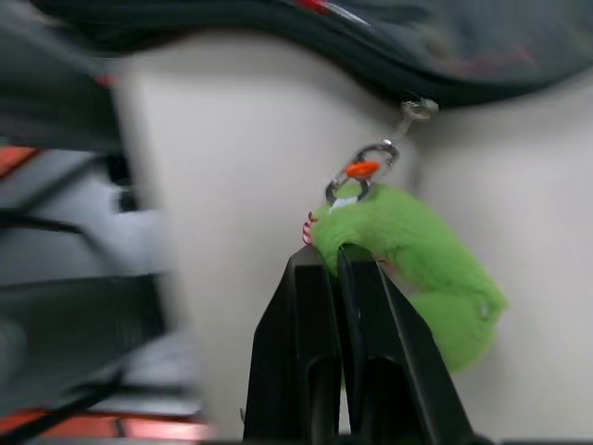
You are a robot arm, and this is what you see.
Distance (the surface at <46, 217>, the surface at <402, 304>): 97.1cm
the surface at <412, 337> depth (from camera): 6.6cm
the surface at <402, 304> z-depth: 7.2cm
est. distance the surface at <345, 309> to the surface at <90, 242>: 90.0cm
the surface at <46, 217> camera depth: 84.1cm
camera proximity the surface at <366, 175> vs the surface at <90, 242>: the surface at <366, 175>
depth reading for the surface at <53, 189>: 84.5cm
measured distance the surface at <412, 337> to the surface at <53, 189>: 97.7cm
